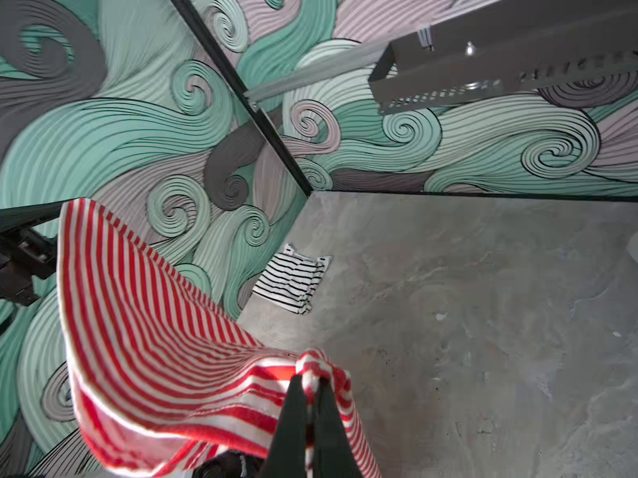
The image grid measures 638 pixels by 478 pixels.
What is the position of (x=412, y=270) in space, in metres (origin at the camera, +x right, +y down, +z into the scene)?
(0.217, 0.069, 0.651)

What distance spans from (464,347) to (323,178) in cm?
62.3

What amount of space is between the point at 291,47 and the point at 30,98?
1.741ft

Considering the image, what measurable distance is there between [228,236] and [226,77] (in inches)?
17.14

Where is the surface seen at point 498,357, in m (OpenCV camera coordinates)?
(0.310, 0.192, 0.490)

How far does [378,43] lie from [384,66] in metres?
0.082

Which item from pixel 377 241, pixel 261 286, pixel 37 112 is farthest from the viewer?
pixel 261 286

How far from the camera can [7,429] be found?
0.477m

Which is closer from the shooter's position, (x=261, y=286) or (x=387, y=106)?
(x=387, y=106)

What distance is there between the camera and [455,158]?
0.662 m

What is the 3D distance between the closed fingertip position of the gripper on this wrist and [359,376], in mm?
528

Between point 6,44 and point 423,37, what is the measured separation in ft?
2.390

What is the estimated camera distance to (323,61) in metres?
0.622

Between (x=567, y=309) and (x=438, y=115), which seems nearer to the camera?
(x=567, y=309)

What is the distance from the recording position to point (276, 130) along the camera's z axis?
33.76 inches

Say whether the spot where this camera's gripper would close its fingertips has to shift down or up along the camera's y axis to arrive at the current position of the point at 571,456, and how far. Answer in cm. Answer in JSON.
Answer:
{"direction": "down", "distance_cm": 22.9}

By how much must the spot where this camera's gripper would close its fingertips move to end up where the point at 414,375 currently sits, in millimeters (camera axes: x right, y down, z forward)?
(186, 194, 433)

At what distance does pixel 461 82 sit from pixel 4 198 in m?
0.787

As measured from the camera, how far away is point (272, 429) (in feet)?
0.374

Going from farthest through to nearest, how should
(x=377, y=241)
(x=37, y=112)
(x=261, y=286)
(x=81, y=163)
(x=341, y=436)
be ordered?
1. (x=261, y=286)
2. (x=377, y=241)
3. (x=81, y=163)
4. (x=37, y=112)
5. (x=341, y=436)

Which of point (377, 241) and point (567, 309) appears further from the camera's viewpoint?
point (377, 241)

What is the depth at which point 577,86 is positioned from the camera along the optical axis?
46.5 centimetres

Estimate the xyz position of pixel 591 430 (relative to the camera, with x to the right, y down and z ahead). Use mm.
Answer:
(377, 249, 400)

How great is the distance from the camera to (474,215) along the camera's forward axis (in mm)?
666

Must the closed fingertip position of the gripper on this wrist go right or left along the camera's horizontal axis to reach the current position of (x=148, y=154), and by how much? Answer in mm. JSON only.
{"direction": "left", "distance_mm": 412}

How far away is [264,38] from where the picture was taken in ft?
2.101

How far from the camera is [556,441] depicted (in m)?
0.407
